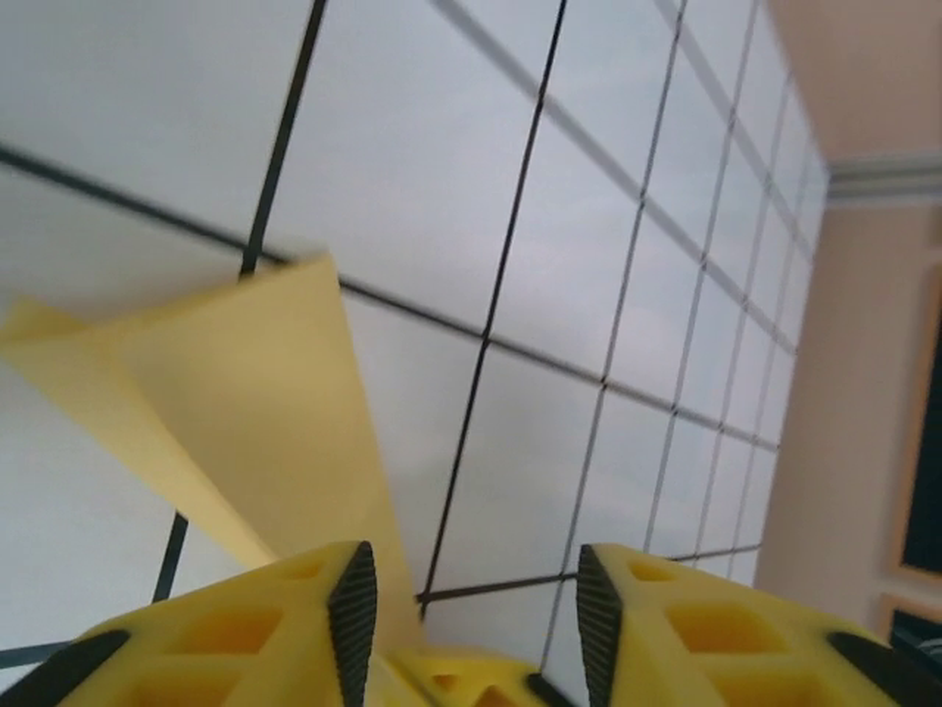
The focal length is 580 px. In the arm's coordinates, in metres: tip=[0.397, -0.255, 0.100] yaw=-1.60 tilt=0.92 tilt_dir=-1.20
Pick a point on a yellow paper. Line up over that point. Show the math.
Yellow paper: at (224, 394)
Where the gripper would land: (214, 457)
Error right in the image ≈ 0.004 m
Error up in the image ≈ 0.016 m
Image right, in the arm's axes = (cos(yaw), sin(yaw)) = (cos(-1.60), sin(-1.60)) = (-0.029, -1.000)
Image up, in the arm's axes = (-sin(yaw), cos(yaw)) = (1.000, -0.029)
Move = error right × image right + error up × image up = 0.004 × (-0.029, -1.000) + 0.016 × (1.000, -0.029) = (0.016, -0.004) m
Goal = tip + move = (0.397, -0.255) + (0.016, -0.004) = (0.413, -0.259) m
Length of the move = √(0.016² + (-0.004)²) = 0.016 m
Already lined up (within 0.02 m)? 0.016 < 0.02, so yes
